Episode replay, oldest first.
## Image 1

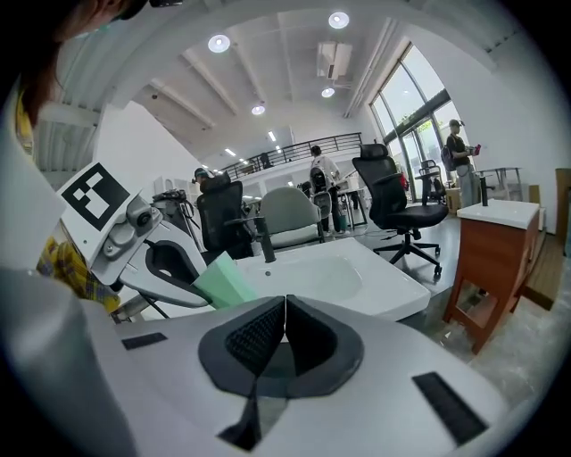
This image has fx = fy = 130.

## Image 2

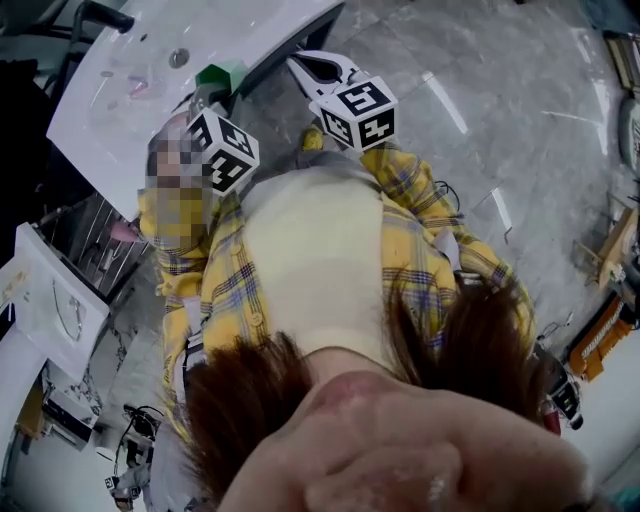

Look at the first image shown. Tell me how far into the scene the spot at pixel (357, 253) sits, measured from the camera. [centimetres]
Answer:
approximately 39.5 cm
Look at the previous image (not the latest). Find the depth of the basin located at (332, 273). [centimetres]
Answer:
approximately 32.9 cm
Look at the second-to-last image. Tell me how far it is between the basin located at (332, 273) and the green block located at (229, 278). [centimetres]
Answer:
approximately 26.5 cm
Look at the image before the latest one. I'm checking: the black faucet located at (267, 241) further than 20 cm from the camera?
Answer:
yes
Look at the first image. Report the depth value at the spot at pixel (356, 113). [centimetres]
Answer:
approximately 474.9 cm
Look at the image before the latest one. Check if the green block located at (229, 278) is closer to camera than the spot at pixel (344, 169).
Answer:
yes
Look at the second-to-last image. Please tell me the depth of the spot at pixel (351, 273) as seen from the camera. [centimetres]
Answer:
approximately 29.9 cm
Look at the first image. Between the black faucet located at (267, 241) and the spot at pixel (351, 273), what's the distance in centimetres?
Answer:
approximately 31.8 cm
